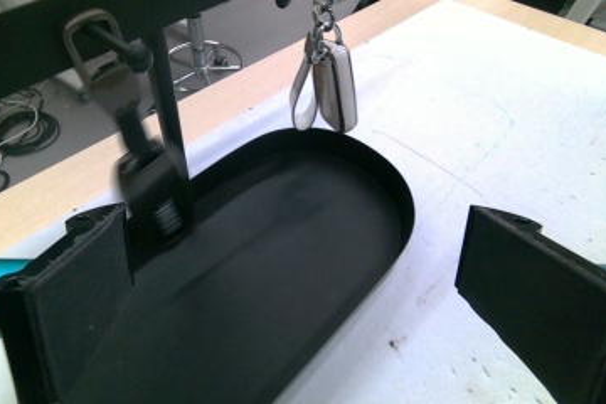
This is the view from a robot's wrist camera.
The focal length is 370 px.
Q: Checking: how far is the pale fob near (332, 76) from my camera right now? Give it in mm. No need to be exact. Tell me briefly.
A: Approximately 232 mm.
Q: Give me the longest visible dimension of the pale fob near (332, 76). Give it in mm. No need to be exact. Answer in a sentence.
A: I'd put the pale fob near (332, 76) at 59 mm.
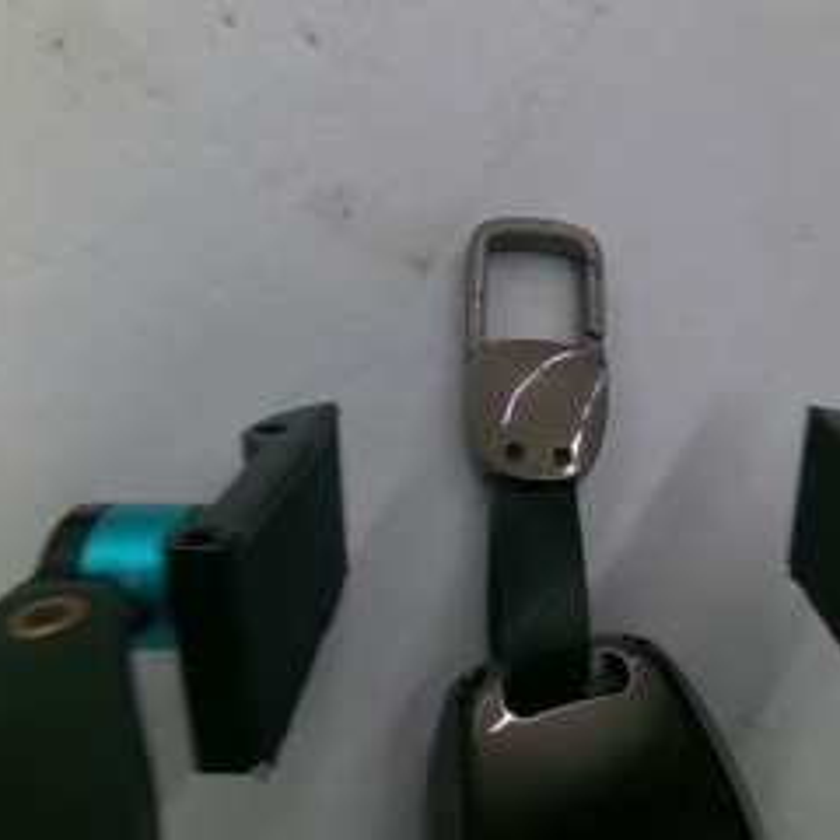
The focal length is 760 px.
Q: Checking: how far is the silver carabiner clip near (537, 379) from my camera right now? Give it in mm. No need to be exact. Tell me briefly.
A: Approximately 111 mm.
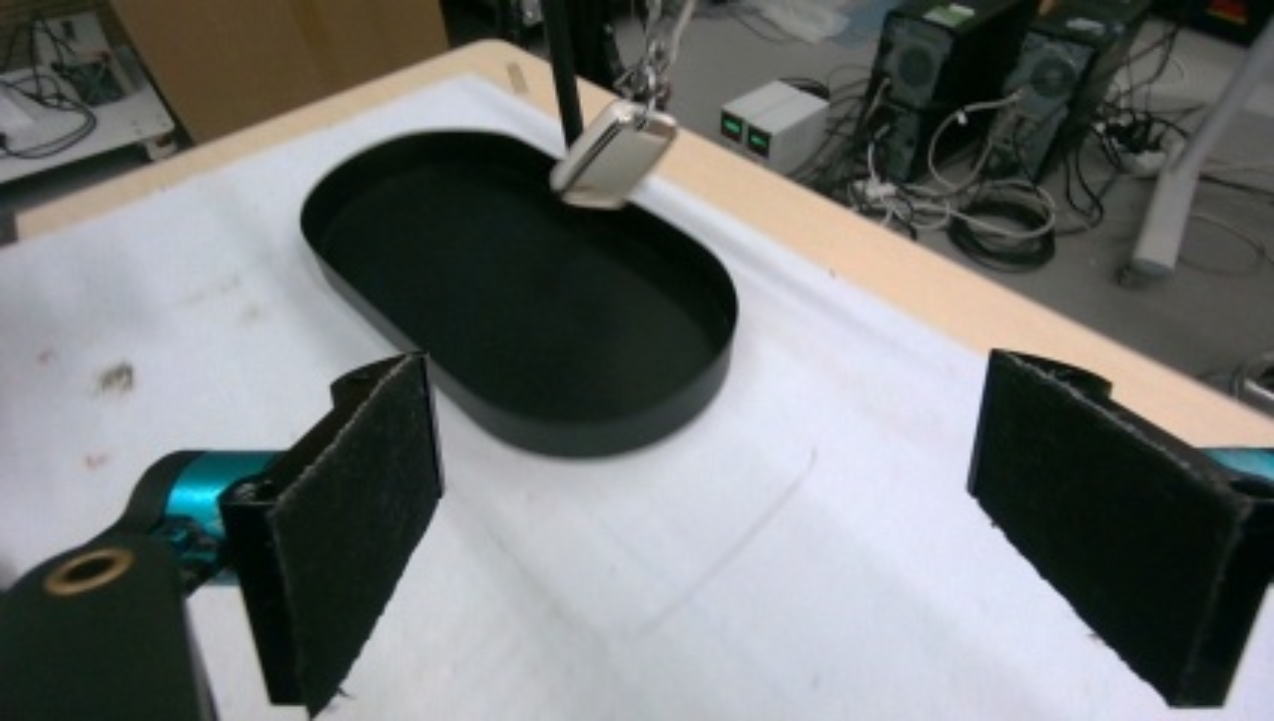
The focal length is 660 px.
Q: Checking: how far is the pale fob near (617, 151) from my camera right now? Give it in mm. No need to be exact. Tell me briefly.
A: Approximately 272 mm.
